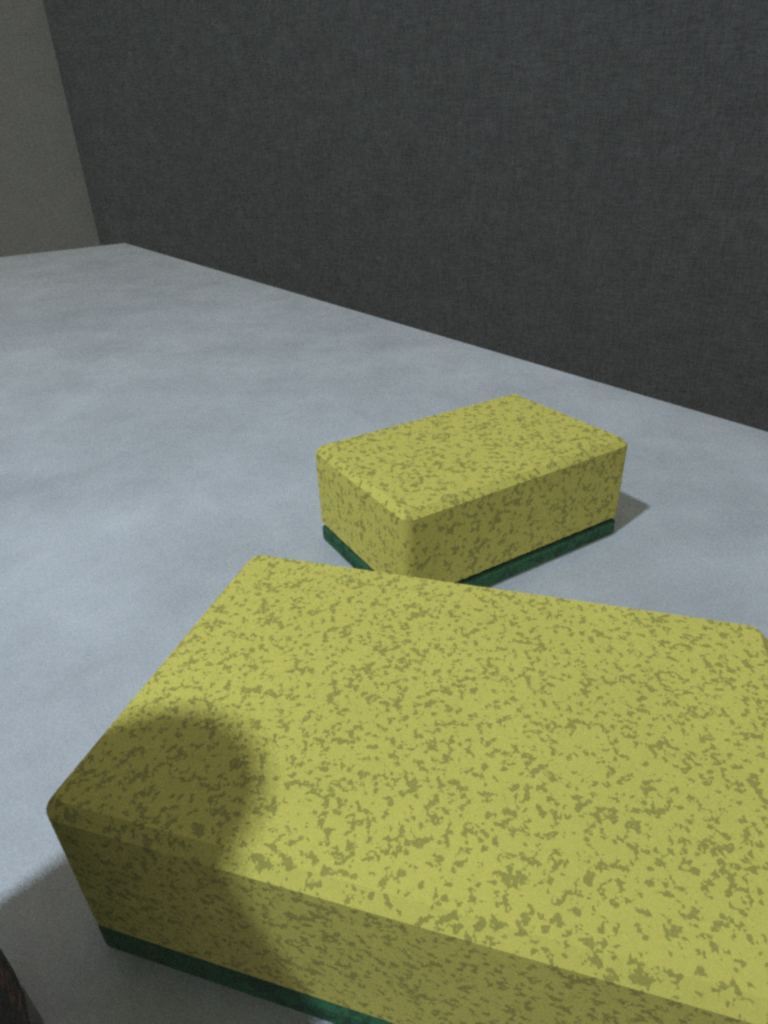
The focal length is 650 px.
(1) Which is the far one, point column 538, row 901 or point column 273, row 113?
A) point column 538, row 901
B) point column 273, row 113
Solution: B
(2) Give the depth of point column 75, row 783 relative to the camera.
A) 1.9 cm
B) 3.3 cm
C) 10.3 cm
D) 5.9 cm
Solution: C
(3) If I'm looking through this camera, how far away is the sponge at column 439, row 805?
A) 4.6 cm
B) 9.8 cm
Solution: B
